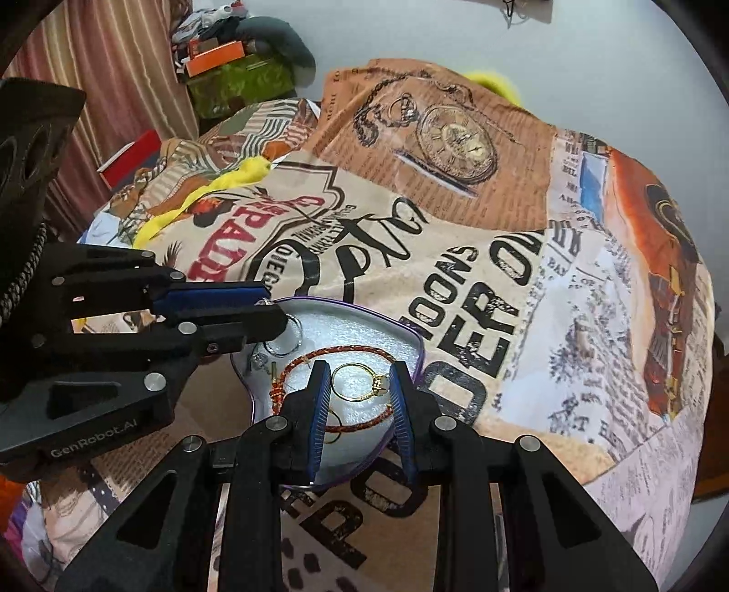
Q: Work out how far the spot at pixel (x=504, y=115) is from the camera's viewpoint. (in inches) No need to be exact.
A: It's roughly 15 inches from the lens.
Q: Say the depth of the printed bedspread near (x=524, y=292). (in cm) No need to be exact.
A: Somewhere near 18 centimeters.
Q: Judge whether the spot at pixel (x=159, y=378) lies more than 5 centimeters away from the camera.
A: Yes.
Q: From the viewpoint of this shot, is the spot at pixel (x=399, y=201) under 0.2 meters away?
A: No.
